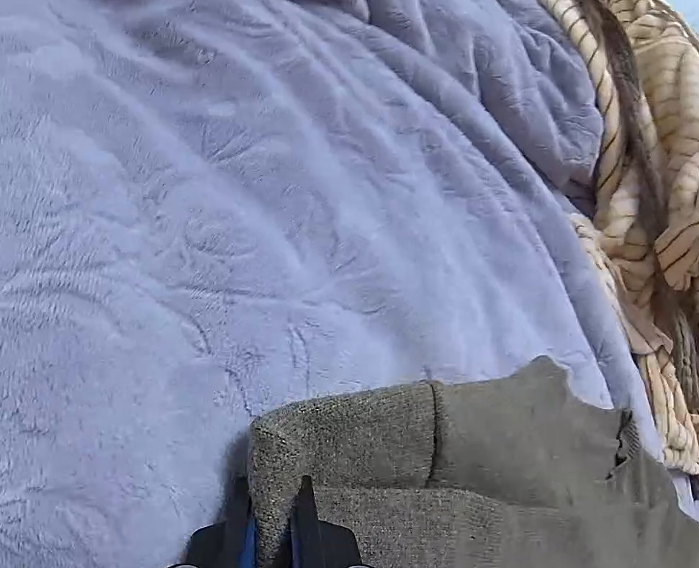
point (233,240) depth (cm) = 13
measured distance point (193,224) to point (486,384) (cm) = 13
depth reading for point (486,384) (cm) = 17
